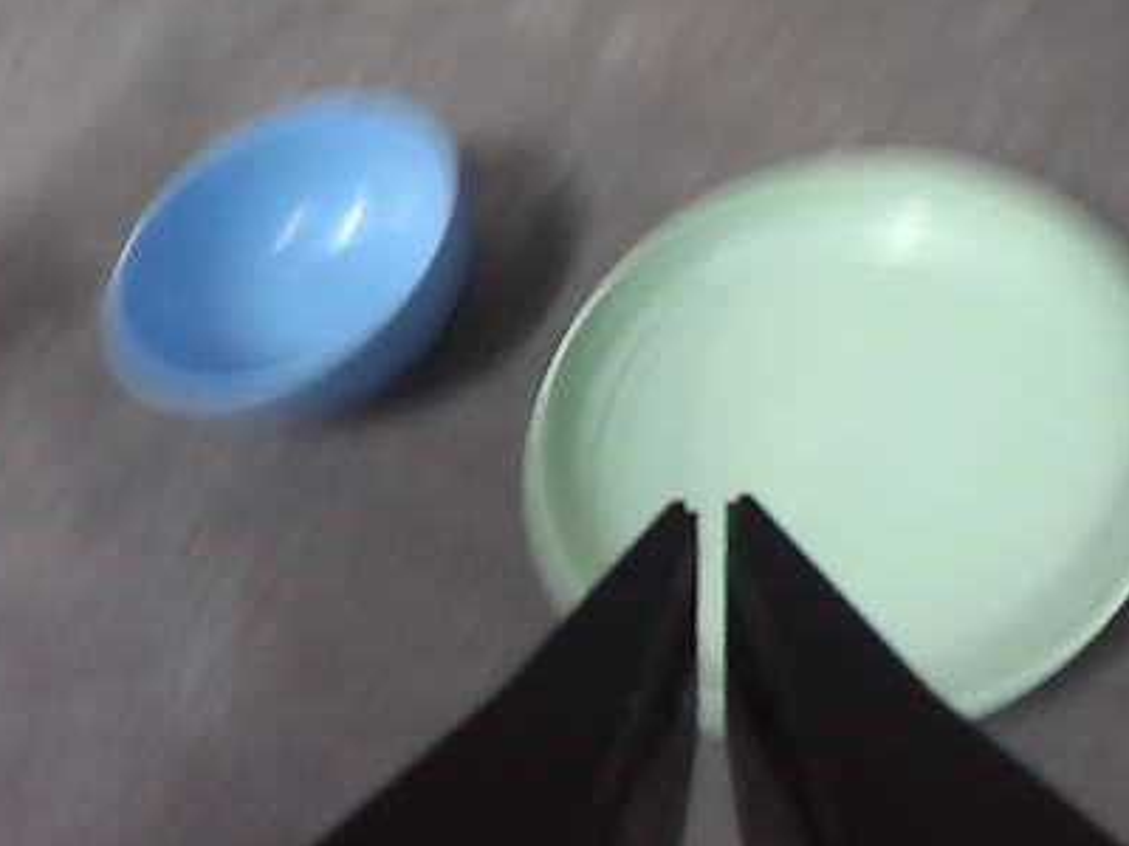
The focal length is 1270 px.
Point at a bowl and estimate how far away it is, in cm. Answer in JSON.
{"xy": [289, 258], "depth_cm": 51.4}
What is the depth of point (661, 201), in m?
0.491
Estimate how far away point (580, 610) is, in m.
0.098
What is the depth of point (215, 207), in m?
0.502
